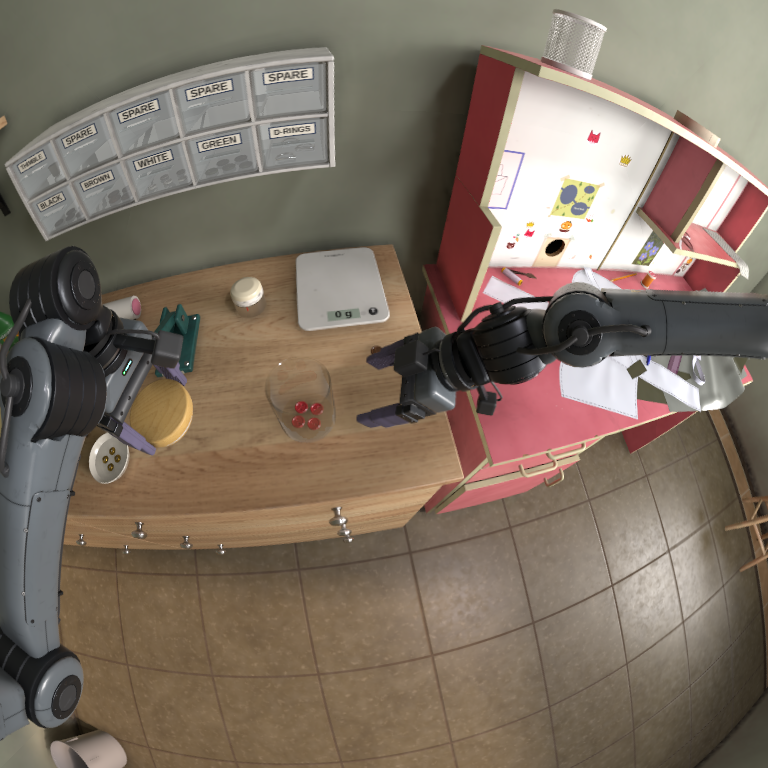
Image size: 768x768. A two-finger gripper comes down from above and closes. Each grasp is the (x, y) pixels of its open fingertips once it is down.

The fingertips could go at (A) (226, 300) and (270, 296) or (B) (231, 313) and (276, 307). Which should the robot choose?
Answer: A

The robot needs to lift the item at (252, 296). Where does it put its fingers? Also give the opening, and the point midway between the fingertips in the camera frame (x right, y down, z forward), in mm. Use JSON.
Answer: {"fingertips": [[229, 305], [268, 290]], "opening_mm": 81, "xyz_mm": [-260, -165, 621]}

